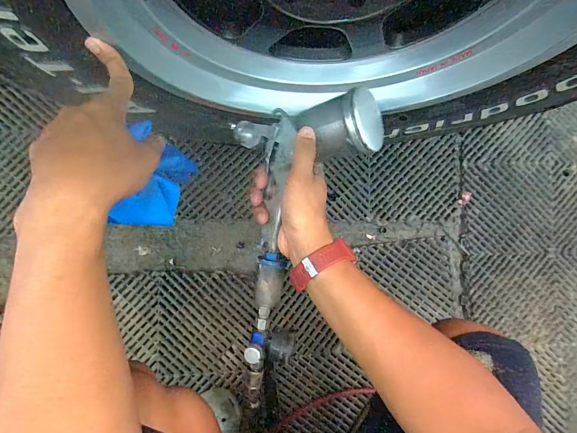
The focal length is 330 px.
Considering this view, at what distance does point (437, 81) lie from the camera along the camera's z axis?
1.514 feet

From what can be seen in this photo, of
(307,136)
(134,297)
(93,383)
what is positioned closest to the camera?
(93,383)

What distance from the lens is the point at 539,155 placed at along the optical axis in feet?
2.469

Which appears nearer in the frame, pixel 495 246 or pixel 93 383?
pixel 93 383

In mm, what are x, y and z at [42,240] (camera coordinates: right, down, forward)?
(-162, 16, 219)

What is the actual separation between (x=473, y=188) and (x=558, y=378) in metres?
0.456

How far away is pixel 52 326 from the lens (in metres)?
0.215

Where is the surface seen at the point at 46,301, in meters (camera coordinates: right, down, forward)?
(-0.156, 0.055, 0.215)

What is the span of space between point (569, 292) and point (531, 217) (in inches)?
7.37

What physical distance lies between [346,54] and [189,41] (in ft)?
0.711

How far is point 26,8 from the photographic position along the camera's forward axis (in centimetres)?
25.2

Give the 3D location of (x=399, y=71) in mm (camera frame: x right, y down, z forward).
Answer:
(161, -210, 482)

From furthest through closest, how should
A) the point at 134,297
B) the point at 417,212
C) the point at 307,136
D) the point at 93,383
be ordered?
the point at 417,212
the point at 134,297
the point at 307,136
the point at 93,383

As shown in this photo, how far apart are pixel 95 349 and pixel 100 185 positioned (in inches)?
4.52

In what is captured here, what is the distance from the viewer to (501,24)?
0.370 meters

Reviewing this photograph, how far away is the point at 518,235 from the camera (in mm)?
748

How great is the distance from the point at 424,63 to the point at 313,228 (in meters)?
0.293

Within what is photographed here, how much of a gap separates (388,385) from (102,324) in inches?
9.85

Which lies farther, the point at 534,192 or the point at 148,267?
the point at 534,192

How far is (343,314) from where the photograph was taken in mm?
336

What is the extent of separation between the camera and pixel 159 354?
25.63 inches

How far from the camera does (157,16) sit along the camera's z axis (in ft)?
1.150
